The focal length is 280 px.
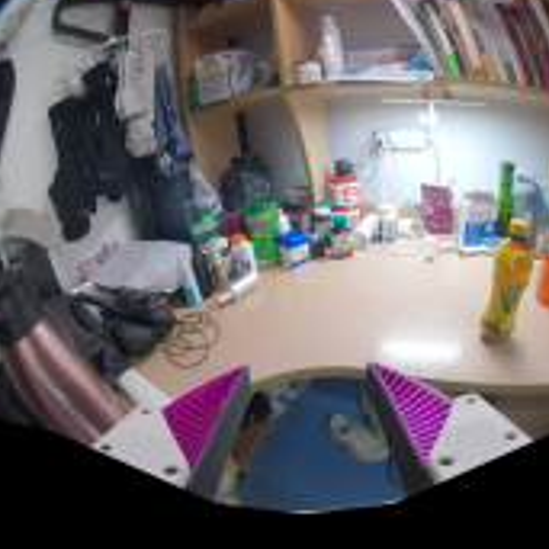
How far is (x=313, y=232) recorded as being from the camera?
0.819m

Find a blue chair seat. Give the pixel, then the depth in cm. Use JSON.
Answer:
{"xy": [306, 454], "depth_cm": 96.4}

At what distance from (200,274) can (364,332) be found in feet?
1.313

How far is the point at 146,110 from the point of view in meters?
0.588

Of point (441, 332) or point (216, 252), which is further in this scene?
point (216, 252)

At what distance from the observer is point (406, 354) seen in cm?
40.6

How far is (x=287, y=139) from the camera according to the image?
1.007 m

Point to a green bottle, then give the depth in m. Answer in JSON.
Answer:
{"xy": [505, 203], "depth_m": 0.589}

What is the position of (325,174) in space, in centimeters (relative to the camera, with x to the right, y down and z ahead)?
(16.9, -33.6, 89.6)

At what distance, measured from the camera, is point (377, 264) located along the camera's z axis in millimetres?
680

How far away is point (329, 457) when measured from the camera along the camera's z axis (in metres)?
0.928

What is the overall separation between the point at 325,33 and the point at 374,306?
2.308ft

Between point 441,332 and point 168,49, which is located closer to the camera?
point 441,332

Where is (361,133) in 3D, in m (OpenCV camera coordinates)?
(0.307, -0.515, 0.896)

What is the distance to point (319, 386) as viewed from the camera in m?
1.277

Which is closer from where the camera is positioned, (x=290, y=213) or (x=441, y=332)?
(x=441, y=332)

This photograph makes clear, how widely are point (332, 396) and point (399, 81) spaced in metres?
1.243

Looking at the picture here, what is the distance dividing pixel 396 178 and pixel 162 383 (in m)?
0.970

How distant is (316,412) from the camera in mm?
1145
